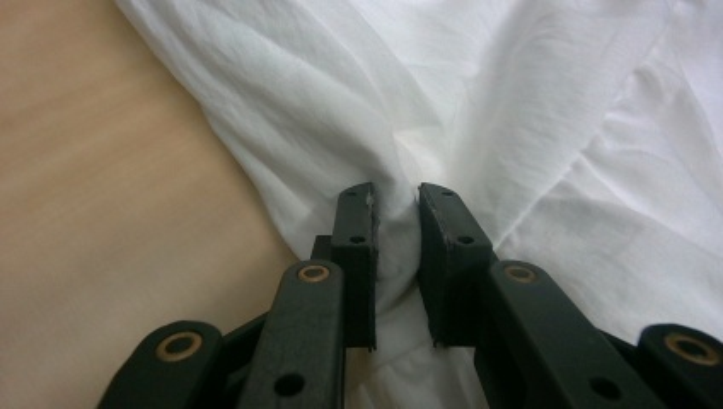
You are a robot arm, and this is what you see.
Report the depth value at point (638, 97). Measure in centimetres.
15.8 cm
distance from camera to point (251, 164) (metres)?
0.102 m
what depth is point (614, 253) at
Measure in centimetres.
11.3 cm
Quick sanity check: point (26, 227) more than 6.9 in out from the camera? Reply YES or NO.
NO
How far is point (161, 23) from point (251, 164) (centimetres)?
5.6 cm
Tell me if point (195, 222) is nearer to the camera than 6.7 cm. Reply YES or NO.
NO
